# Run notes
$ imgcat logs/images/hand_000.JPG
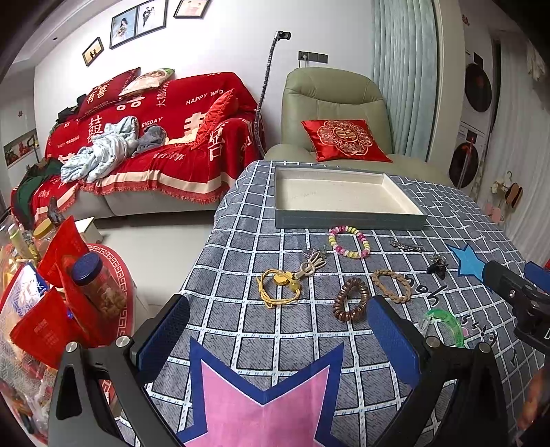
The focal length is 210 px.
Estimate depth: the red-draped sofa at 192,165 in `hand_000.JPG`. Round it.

Looks like 96 cm.

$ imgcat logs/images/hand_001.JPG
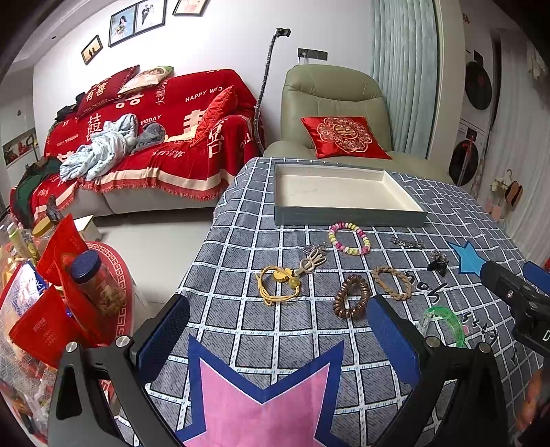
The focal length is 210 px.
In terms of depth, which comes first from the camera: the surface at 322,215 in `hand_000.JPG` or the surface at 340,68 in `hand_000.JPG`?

It's the surface at 322,215 in `hand_000.JPG`.

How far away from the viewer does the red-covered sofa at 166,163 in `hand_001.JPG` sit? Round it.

About 95 cm.

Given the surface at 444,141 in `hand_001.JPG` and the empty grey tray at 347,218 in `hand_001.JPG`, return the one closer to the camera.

The nearer one is the empty grey tray at 347,218 in `hand_001.JPG`.

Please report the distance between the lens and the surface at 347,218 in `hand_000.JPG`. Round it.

Looks like 33 cm.

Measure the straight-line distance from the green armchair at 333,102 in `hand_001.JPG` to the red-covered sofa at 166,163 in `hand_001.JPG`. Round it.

Close to 108 cm.

